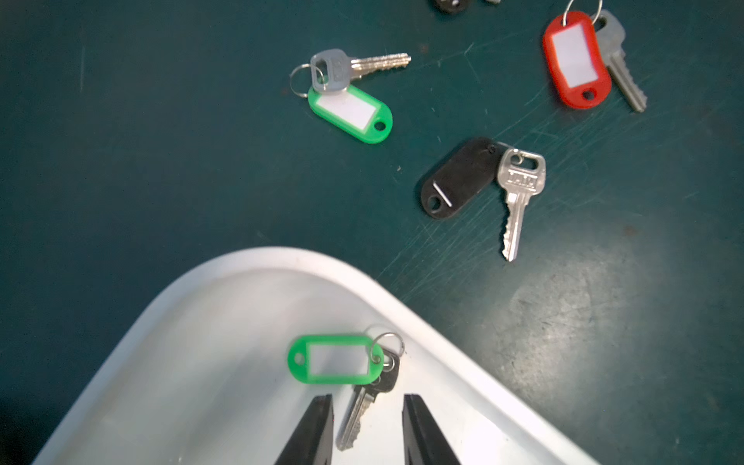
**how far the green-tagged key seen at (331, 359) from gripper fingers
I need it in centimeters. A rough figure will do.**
3 cm

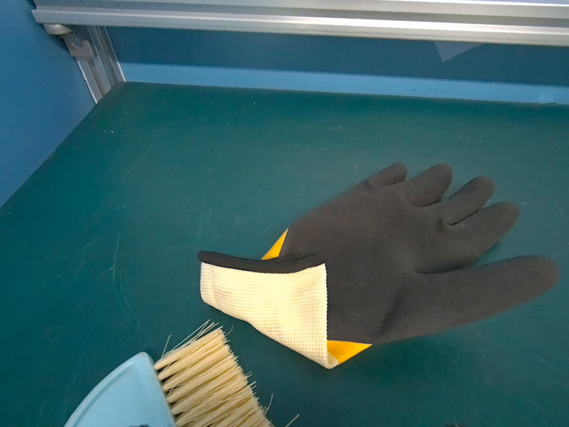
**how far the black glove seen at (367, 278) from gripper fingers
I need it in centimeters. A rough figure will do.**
11 cm

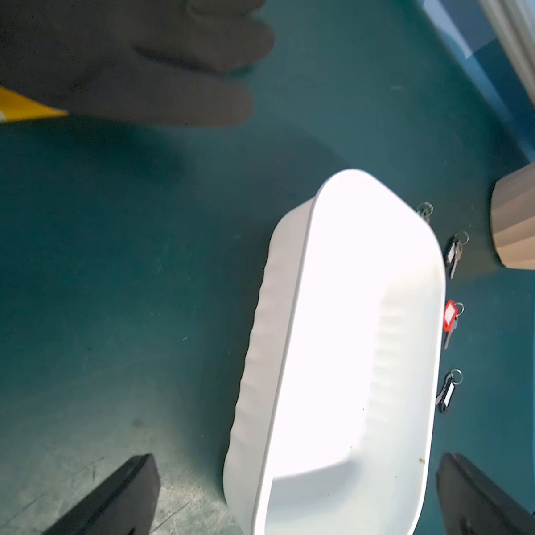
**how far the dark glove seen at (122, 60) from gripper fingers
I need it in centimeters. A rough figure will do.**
18 cm

